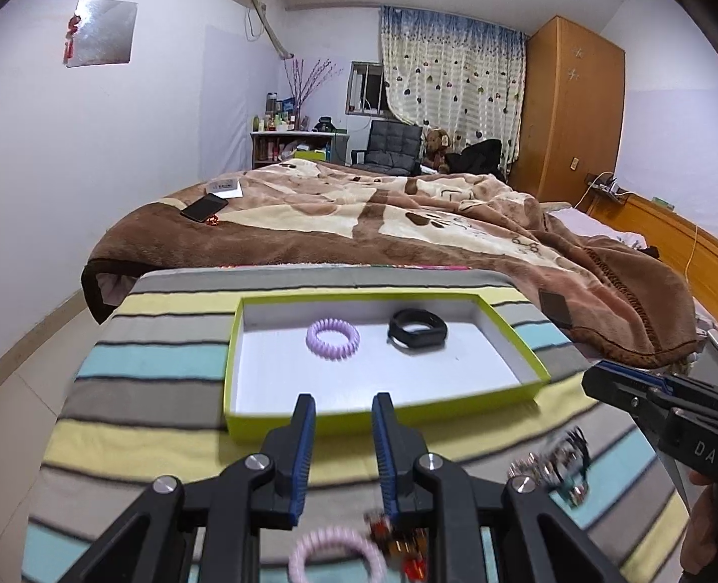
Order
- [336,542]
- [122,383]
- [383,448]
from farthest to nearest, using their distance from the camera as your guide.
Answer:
1. [122,383]
2. [336,542]
3. [383,448]

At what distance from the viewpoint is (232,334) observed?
24.5 centimetres

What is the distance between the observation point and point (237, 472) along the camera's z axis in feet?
0.213

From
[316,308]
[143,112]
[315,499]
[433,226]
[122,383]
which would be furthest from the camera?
[143,112]

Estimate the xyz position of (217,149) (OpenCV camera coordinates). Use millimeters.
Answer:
(-989, -1050, 1885)

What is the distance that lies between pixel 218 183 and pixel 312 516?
0.991 meters

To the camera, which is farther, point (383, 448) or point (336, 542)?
point (336, 542)

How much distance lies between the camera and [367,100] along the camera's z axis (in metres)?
2.398

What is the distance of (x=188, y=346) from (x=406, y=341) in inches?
8.50

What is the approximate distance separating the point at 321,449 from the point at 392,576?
0.335 feet

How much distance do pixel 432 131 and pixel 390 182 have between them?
1353mm

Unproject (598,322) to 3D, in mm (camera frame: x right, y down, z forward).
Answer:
(550, 53, 548)

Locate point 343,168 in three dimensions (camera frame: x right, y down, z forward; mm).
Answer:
(-80, -715, 1694)

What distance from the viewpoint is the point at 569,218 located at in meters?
1.391

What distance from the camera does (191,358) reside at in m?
0.252

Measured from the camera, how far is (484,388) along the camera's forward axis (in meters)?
0.265

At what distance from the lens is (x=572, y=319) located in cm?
57.0

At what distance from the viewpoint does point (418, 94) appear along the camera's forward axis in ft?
7.291

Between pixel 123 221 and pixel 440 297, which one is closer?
pixel 440 297

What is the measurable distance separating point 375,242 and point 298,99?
245.1cm

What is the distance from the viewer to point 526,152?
6.432 feet

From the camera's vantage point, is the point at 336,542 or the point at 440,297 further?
the point at 440,297

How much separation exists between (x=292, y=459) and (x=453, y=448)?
0.576ft
